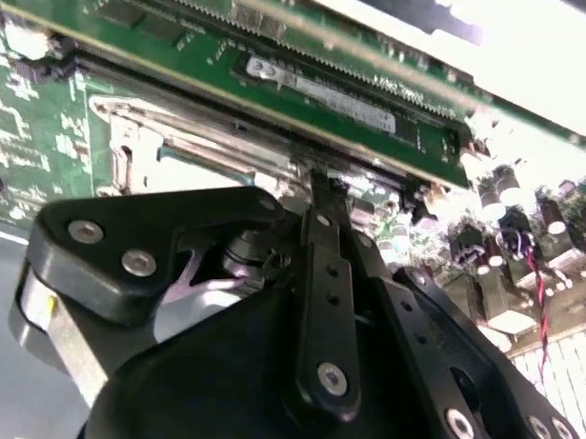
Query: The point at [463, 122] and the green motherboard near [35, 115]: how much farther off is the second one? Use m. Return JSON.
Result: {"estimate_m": 0.028}
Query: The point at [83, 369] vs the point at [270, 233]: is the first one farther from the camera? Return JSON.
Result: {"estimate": false}
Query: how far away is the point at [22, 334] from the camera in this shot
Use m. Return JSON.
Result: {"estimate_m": 0.080}
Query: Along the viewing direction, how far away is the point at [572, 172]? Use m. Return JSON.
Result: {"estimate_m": 0.140}
